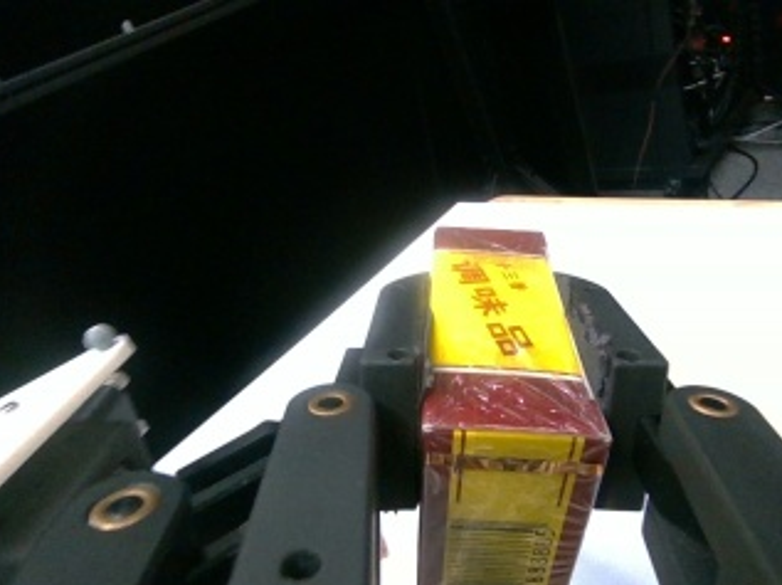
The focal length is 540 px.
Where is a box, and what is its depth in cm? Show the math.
Position in the image: (514, 425)
Edge pixels: (422, 409), (600, 413)
Span in pixels = √((600 - 422)² + (413 - 409)²) = 178 px
Actual span ≈ 2.4 cm
Distance from the camera = focal length · actual span / span in pixels = 540 · 2.4 / 178 = 7.3 cm
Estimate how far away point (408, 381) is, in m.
0.071
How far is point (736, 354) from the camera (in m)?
0.345
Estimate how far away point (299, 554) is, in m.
0.047
